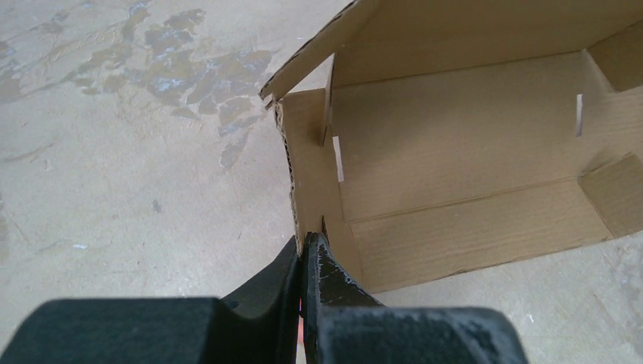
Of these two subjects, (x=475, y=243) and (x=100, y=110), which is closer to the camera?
(x=475, y=243)

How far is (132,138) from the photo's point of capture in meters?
0.250

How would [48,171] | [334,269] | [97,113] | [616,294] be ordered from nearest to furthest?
1. [334,269]
2. [616,294]
3. [48,171]
4. [97,113]

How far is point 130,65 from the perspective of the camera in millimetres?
279

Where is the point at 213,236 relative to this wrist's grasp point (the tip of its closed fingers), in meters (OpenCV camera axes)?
(-0.068, 0.012, 0.072)

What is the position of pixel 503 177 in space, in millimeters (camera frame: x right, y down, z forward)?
(124, -4, 227)

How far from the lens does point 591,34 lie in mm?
195

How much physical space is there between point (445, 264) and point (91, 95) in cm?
30.2

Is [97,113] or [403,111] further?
[97,113]

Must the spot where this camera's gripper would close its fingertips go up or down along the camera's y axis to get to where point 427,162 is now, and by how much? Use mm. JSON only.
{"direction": "up", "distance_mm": 39}

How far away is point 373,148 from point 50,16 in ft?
1.069

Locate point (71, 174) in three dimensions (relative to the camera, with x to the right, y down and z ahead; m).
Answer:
(-0.186, -0.006, 0.237)

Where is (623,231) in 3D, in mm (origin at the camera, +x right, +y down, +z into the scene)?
(200, 32, 218)

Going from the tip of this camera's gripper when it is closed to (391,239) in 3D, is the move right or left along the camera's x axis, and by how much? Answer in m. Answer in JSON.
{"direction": "right", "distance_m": 0.051}

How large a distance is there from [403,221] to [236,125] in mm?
146

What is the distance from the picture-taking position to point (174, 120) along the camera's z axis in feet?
0.843

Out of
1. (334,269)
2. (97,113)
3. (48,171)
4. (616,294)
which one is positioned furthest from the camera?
(97,113)

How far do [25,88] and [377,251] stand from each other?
312 mm

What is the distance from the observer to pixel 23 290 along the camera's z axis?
205mm

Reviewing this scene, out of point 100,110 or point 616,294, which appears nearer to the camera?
point 616,294

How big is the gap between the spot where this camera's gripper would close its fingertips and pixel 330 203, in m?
0.059

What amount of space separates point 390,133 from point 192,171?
0.472 ft

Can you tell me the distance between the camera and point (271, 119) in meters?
0.258

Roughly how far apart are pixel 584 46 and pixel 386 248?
186 mm

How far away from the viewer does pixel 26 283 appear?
8.15 inches

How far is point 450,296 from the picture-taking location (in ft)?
0.678

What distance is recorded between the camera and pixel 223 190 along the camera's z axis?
0.234 metres
